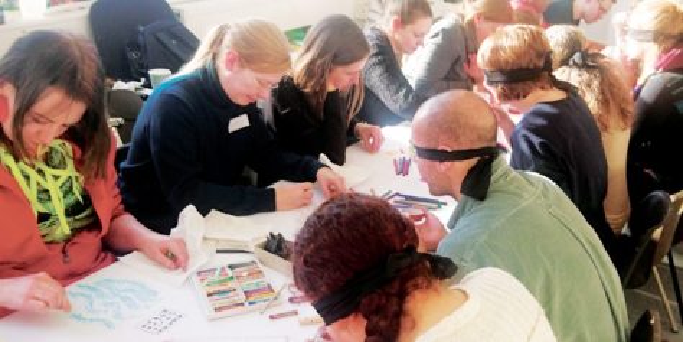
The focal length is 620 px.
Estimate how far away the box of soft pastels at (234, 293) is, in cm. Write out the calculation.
Opposite edges: (198, 295), (269, 279)
True size across the view ≈ 18.2 cm
Size in pixels = √((269 - 198)² + (295 - 279)²) = 73 px
Distance = focal length · true size / size in pixels = 620 · 18.2 / 73 = 154.6 cm
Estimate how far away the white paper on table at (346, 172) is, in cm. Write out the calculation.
Opposite edges: (319, 159), (370, 176)
True size across the view ≈ 19.7 cm
Size in pixels = √((370 - 319)² + (176 - 159)²) = 54 px
Distance = focal length · true size / size in pixels = 620 · 19.7 / 54 = 226.2 cm
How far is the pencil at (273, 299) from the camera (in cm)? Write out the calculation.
Opposite edges: (287, 283), (262, 314)
True size across the view ≈ 9.6 cm
Size in pixels = √((287 - 262)² + (314 - 283)²) = 40 px
Distance = focal length · true size / size in pixels = 620 · 9.6 / 40 = 148.8 cm
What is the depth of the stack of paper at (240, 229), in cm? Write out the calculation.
Opposite edges: (203, 221), (268, 233)
True size across the view ≈ 18.9 cm
Size in pixels = √((268 - 203)² + (233 - 221)²) = 66 px
Distance = focal length · true size / size in pixels = 620 · 18.9 / 66 = 177.5 cm
